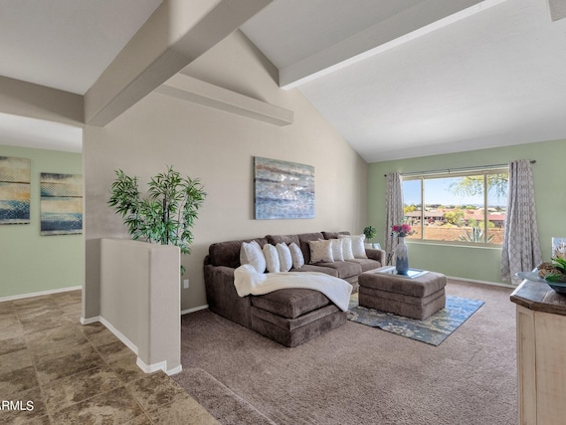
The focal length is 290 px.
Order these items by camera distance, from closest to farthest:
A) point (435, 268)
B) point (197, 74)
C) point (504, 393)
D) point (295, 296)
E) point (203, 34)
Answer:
1. point (203, 34)
2. point (504, 393)
3. point (295, 296)
4. point (197, 74)
5. point (435, 268)

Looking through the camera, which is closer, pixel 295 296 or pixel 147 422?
pixel 147 422

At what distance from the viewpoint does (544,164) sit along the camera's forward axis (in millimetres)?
4845

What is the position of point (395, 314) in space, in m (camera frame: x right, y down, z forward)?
(1.41, 1.27, 3.70)

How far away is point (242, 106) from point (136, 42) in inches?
81.5

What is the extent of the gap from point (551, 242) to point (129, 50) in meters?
6.24

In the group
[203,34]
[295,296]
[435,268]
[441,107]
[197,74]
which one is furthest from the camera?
[435,268]

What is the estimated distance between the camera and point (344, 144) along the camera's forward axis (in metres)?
6.49

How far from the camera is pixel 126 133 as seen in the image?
3.44m

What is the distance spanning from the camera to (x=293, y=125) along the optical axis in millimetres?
5310

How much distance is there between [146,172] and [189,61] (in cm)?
201

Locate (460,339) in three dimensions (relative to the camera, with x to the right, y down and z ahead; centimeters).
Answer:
(180, 129, 300)

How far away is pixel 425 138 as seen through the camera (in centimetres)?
573

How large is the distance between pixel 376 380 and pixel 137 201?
290 centimetres

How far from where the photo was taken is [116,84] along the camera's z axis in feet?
8.08

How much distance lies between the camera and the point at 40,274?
171 inches

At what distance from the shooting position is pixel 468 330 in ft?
10.6

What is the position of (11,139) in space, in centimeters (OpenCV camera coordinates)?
(-359, -96, 385)

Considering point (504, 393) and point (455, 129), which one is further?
point (455, 129)

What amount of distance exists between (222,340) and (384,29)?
13.0 feet

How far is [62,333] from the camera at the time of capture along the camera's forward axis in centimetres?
294

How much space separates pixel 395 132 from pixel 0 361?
247 inches

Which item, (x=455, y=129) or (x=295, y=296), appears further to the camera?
(x=455, y=129)
